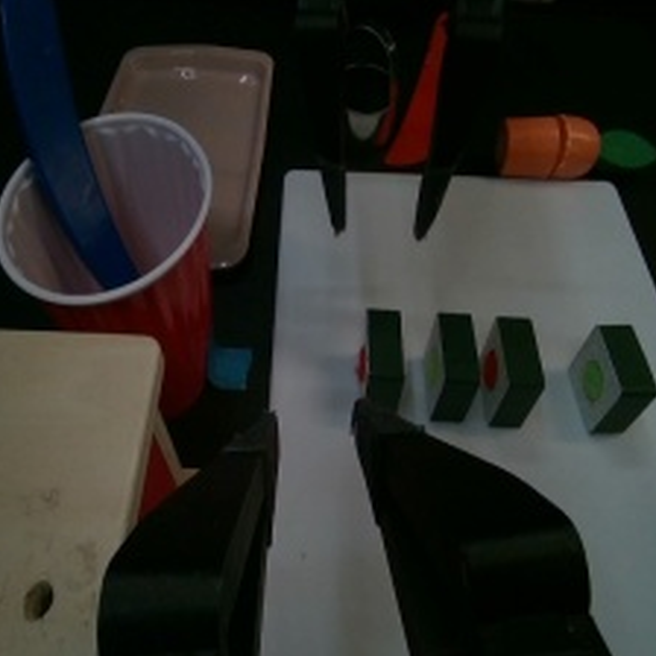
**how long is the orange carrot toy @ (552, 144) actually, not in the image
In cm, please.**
approx. 7.1 cm

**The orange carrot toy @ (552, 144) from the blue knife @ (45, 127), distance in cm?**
approx. 31.9 cm

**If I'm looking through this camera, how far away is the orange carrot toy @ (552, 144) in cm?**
approx. 32.1 cm

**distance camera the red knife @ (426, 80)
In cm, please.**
approx. 39.3 cm

